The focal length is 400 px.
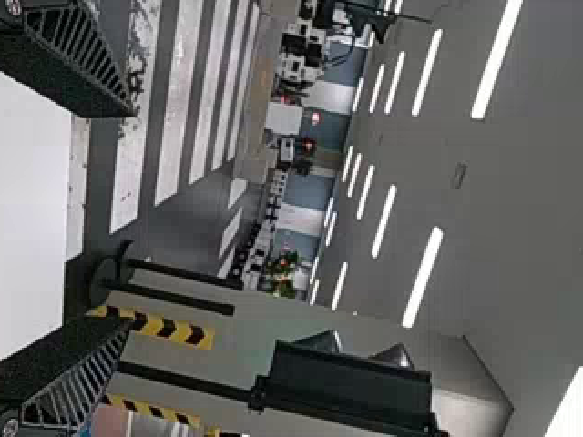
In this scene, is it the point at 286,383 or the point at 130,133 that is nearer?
the point at 286,383

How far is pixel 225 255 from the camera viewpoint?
314.21 inches

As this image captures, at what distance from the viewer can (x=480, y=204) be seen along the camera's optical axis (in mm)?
3468

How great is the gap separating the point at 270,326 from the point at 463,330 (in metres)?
1.635

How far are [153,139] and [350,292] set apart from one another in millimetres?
5940

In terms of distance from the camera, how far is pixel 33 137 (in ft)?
1.661

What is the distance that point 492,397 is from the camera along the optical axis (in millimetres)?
2505

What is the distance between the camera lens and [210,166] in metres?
4.874

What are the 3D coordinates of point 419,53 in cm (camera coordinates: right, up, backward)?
(214.9, 277.5, -669.0)

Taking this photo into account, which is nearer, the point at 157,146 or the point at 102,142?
the point at 102,142

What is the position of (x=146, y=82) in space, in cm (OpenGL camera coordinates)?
(-95.0, 89.3, -253.7)

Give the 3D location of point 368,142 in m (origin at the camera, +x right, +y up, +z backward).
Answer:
(1.905, 1.878, -9.869)

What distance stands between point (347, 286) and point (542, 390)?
6293 mm

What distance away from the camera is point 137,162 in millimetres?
2670

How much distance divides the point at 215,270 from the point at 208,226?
1.769m

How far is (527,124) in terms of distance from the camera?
3002 mm

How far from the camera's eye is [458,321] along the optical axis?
11.135 ft

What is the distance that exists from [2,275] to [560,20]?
3.636 metres

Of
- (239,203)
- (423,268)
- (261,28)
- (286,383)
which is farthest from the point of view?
(239,203)

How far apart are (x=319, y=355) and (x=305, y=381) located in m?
0.126

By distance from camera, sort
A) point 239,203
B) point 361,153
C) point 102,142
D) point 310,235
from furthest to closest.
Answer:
point 310,235 → point 361,153 → point 239,203 → point 102,142

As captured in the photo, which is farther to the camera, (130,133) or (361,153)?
(361,153)

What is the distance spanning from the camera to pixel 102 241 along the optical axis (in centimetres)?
241.2
